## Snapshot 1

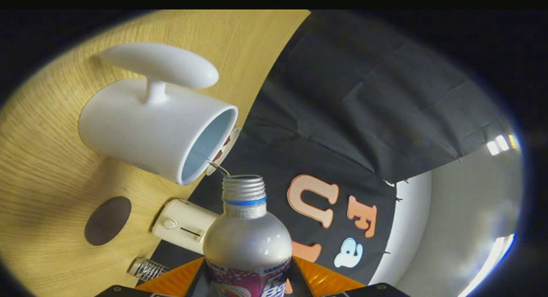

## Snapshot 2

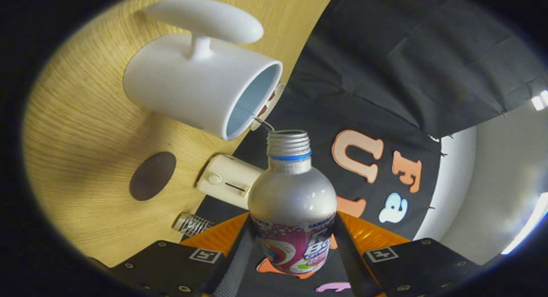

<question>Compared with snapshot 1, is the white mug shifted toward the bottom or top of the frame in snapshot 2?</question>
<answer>top</answer>
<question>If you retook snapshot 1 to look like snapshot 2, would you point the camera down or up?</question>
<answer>down</answer>
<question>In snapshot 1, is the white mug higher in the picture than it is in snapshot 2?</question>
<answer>no</answer>
